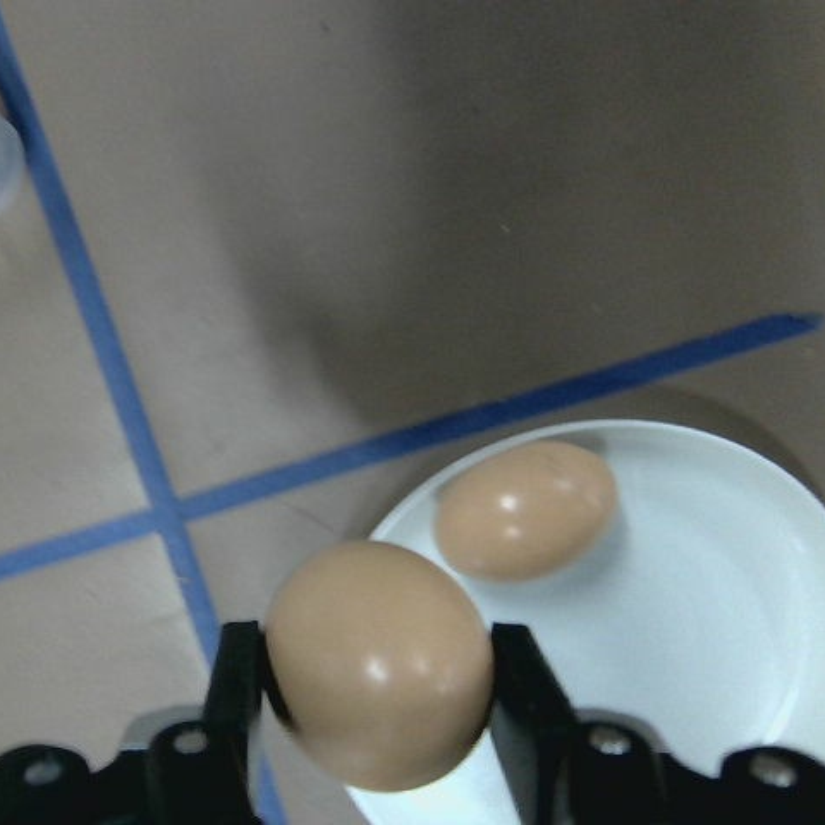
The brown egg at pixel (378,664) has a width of 1.6 in.
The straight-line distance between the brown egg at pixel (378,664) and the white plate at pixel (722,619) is 7.9 in.
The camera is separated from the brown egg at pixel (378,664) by 5.2 in.
